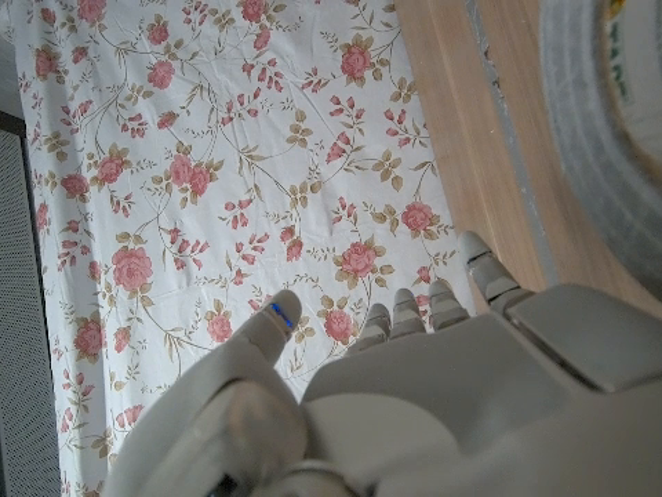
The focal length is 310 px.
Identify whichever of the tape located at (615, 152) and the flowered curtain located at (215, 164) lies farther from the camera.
The flowered curtain sits farther back.

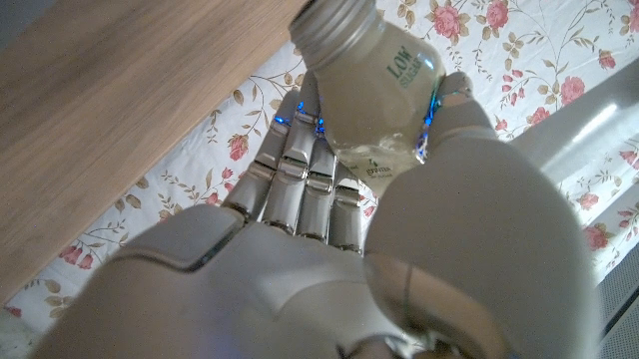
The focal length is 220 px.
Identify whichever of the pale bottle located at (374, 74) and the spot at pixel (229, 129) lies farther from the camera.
The spot at pixel (229, 129) sits farther back.

